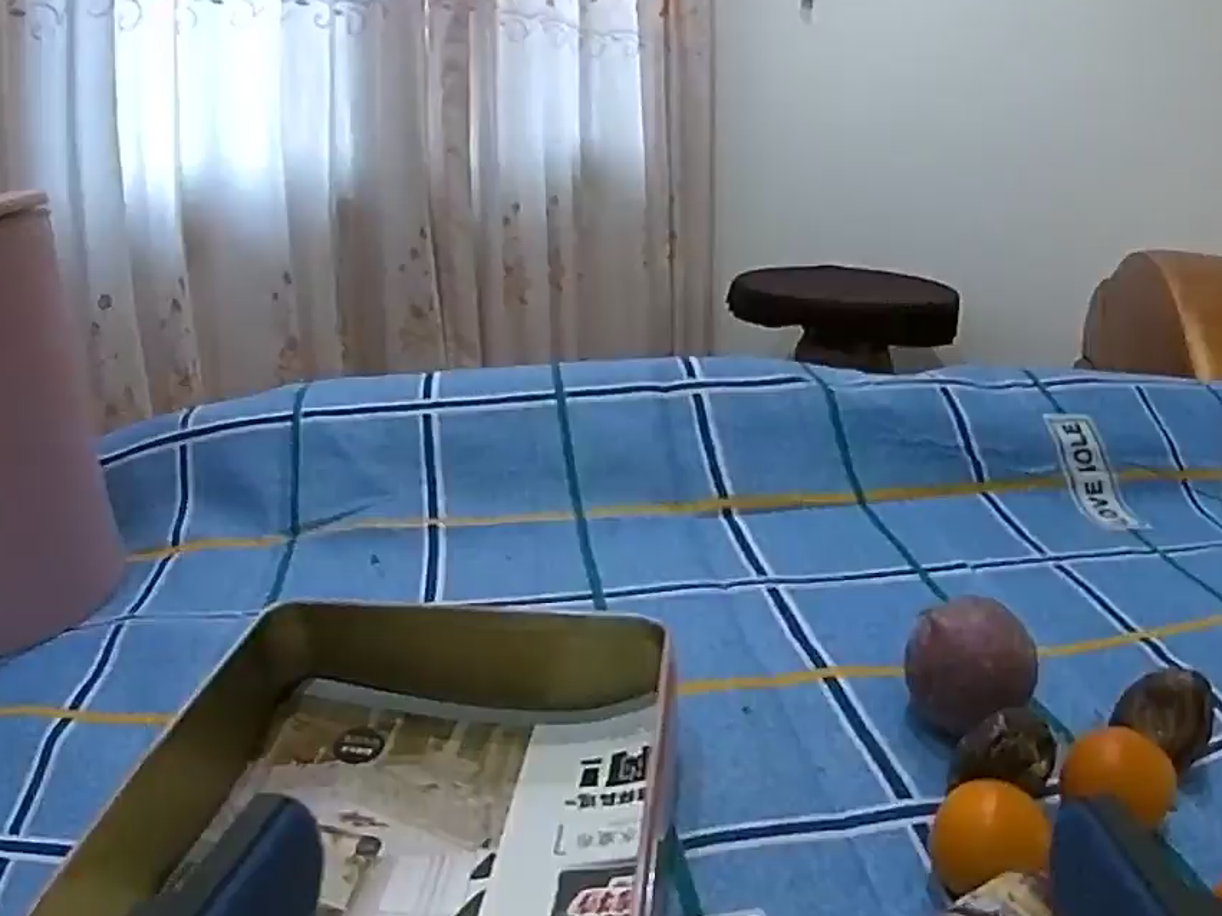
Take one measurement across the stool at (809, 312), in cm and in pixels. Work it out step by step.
True size ≈ 59.5 cm
Edges: (725, 301), (957, 332)
Size in the image = √((957 − 725)² + (332 − 301)²) = 234 px
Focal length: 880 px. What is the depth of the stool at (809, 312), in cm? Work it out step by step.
Depth = focal length × true size / size in the image = 880 × 59.5 / 234 = 223.8 cm
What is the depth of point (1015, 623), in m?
0.297
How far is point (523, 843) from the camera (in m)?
0.256
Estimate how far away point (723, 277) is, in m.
2.662
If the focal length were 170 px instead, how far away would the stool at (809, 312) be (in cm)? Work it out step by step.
Depth = focal length × true size / size in the image = 170 × 59.5 / 234 = 43.2 cm
